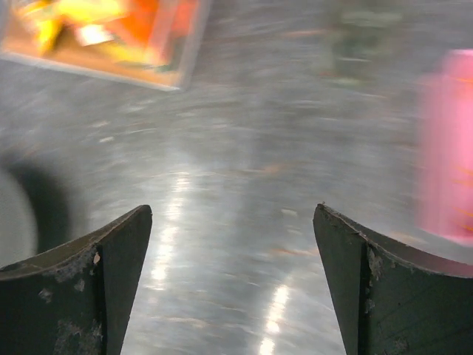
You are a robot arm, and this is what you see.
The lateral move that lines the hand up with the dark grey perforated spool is 260 millimetres left.
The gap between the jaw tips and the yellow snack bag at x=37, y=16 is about 421 millimetres.
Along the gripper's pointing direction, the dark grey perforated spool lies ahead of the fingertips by 91 millimetres.
